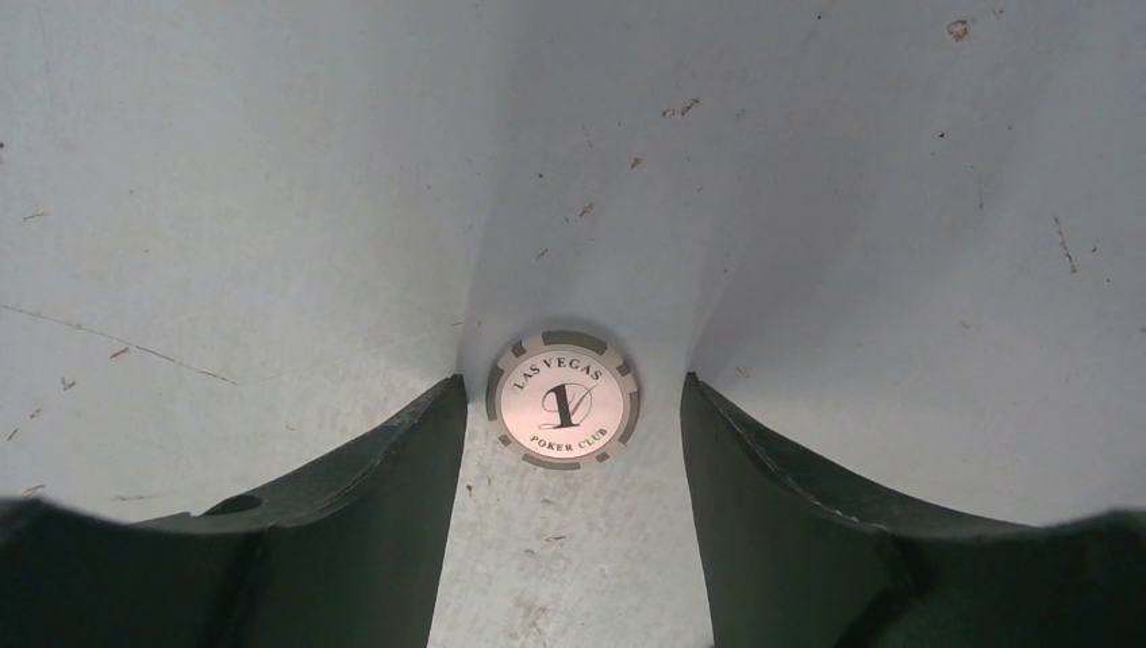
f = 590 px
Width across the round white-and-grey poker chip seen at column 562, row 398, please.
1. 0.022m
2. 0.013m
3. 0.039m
3
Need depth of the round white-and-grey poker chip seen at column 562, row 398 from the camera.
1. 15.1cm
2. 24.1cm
1
